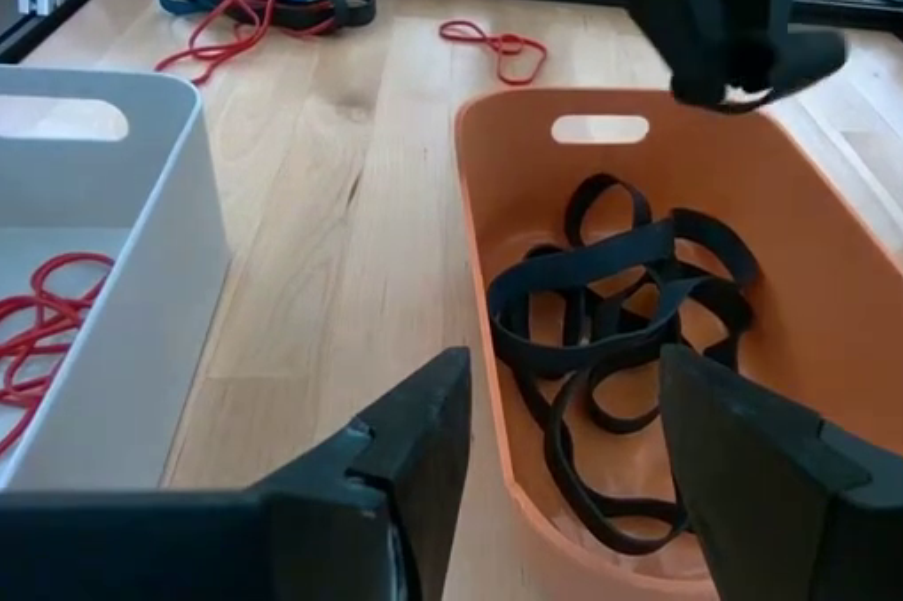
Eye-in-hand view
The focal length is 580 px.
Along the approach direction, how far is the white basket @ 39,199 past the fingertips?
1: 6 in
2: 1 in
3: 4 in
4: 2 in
1
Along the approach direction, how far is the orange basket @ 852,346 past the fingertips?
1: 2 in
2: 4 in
2
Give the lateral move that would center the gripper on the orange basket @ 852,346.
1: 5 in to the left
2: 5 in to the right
2
